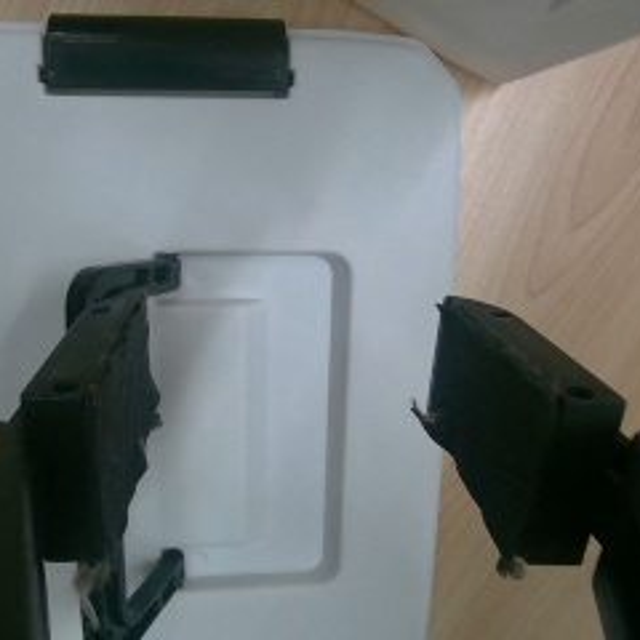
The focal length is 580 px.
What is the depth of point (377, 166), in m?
0.174
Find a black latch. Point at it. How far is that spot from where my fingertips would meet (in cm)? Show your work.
Where the fingertips would meet: pixel (289, 358), depth ≈ 11.4 cm
Black latch: pixel (113, 54), depth ≈ 16.1 cm
Forward = object depth − fingertip depth = 16.1 − 11.4 = 4.7 cm
Right of the fingertips ≈ -4.5 cm
Down from the fingertips ≈ -8.2 cm
Straight-line distance = √(forward² + right² + down²) = √(4.7² + (-4.5)² + (-8.2)²) = 10.5 cm
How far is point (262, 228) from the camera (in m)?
0.174
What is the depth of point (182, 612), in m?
0.196
